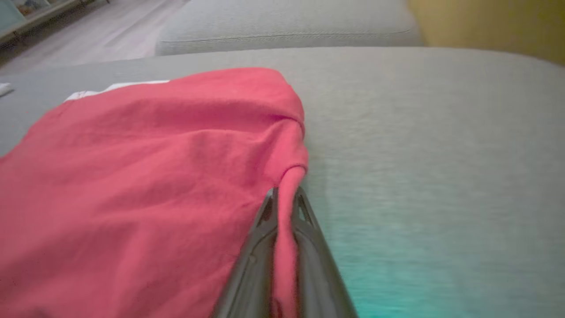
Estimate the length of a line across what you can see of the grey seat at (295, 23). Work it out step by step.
True span: about 52.4 cm
Edge pixels: (164, 28), (414, 19)
Apparent span = sqrt((414 - 164)^2 + (28 - 19)^2) = 250 px
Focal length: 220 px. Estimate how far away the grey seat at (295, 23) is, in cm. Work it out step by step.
Depth = focal length * true span / apparent span = 220 * 52.4 / 250 = 46.1 cm
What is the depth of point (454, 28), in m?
0.366
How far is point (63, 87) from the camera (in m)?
0.251
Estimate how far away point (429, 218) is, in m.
0.114
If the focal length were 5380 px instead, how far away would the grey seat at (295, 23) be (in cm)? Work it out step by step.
Depth = focal length * true span / apparent span = 5380 * 52.4 / 250 = 1127.6 cm
